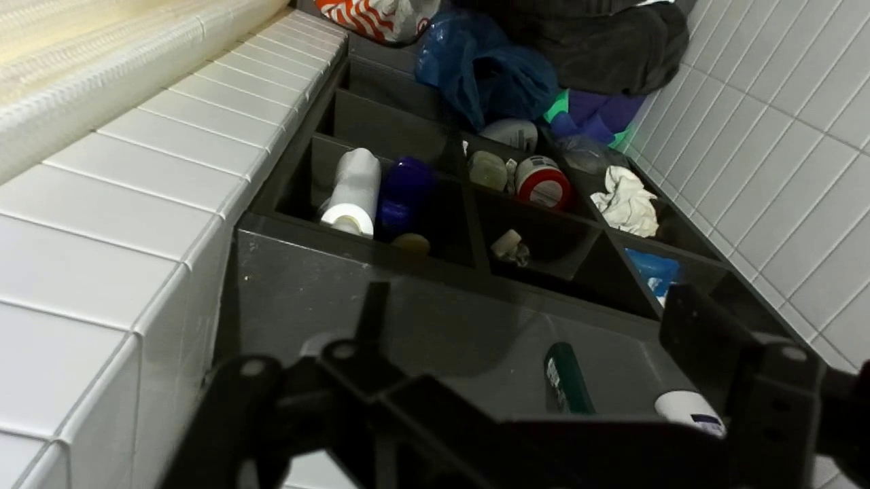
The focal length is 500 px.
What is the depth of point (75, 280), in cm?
31.3
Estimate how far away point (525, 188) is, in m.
0.953
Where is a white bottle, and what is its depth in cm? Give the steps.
Location: (351, 209)
Edge pixels: (335, 184), (377, 197)
Apparent size = √((377 - 335)² + (197 - 184)²) = 44 px
Actual size ≈ 5.5 cm
Depth = focal length × actual size / apparent size = 500 × 5.5 / 44 = 62.5 cm
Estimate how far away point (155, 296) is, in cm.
32.6
